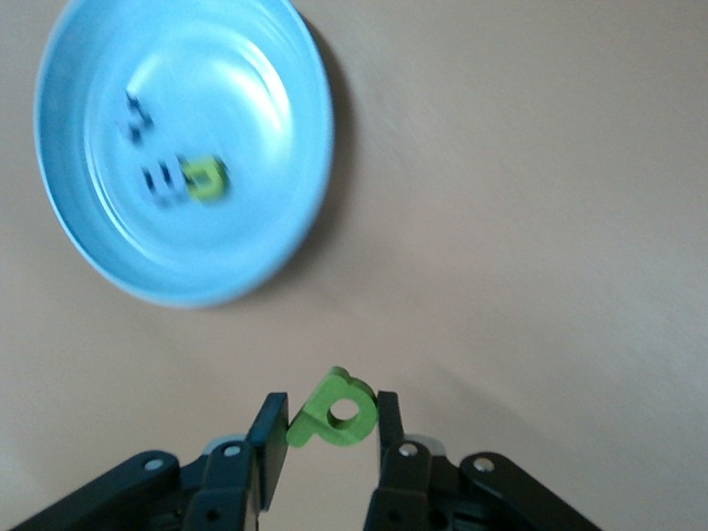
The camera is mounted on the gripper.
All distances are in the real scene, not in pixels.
From the point at column 188, row 449 to the point at column 137, row 201 it is 6.9 inches.
Measured from the camera, the point at column 188, row 449 is 11.9 inches away.
The z-distance from the camera to the point at column 137, row 201 is 11.1 inches.
Between the point at column 615, row 249 and the point at column 42, row 384, the one lying at greater depth is the point at column 42, row 384.
In this image, the depth of the point at column 349, row 280 is roughly 10.0 inches.
The camera is separated from the point at column 269, row 354 by 10.9 inches.
